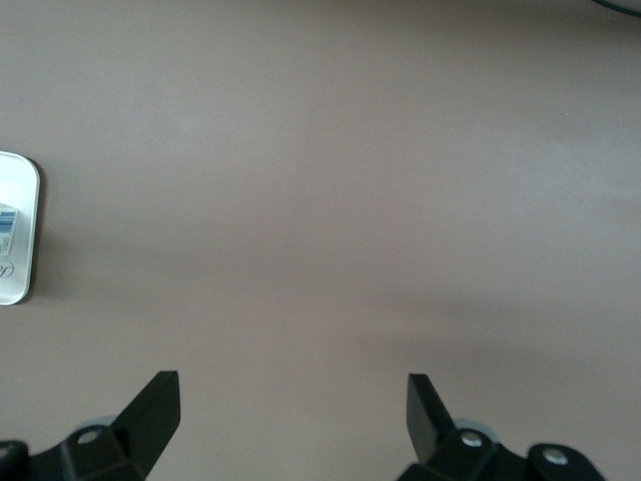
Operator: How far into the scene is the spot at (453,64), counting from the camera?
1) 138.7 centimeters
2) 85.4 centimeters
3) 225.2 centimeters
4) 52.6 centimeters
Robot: 4) 52.6 centimeters
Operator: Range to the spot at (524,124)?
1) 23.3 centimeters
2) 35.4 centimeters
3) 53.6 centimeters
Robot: 3) 53.6 centimeters
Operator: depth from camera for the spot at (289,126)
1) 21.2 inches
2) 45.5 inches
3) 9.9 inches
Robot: 1) 21.2 inches
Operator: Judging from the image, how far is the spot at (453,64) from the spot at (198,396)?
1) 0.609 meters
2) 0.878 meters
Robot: 1) 0.609 meters
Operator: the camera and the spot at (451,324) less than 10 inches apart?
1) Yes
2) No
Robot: 2) No
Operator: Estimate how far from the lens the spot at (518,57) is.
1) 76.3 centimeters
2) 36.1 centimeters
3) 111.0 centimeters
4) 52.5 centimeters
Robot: 4) 52.5 centimeters
